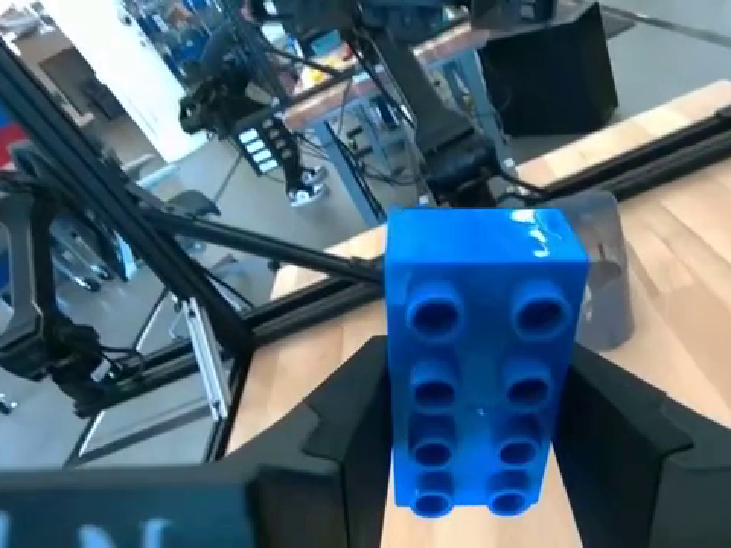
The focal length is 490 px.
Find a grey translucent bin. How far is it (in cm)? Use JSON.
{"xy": [605, 328], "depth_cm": 41.0}
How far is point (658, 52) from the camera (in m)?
2.82
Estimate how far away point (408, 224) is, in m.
0.08
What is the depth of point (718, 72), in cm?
239.8
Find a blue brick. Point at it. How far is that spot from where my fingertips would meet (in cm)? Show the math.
Where the fingertips would meet: at (472, 355), depth: about 10.9 cm
Blue brick: at (486, 267), depth: about 7.4 cm
Ahead = object depth - fingertip depth = 7.4 - 10.9 = -3.5 cm
Right of the fingertips: about -0.1 cm
Down from the fingertips: about -1.9 cm
Distance = sqrt(ahead^2 + right^2 + down^2) = sqrt((-3.5)^2 + (-0.1)^2 + (-1.9)^2) = 4.0 cm
